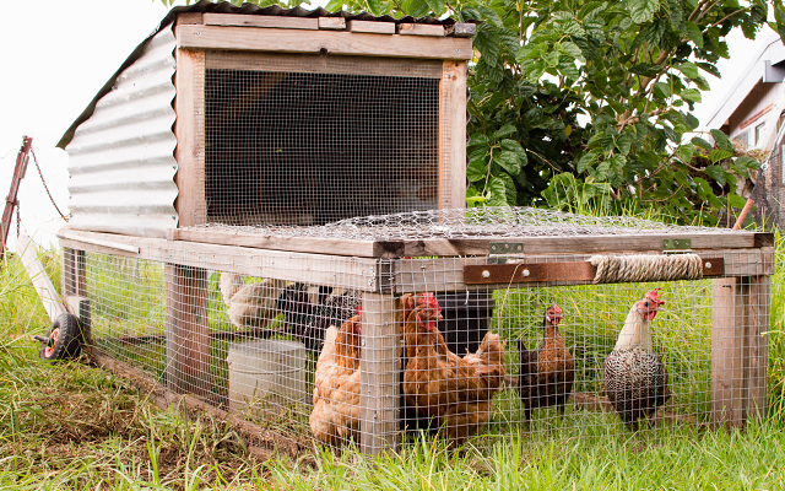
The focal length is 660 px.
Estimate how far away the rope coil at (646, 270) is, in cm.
226.2
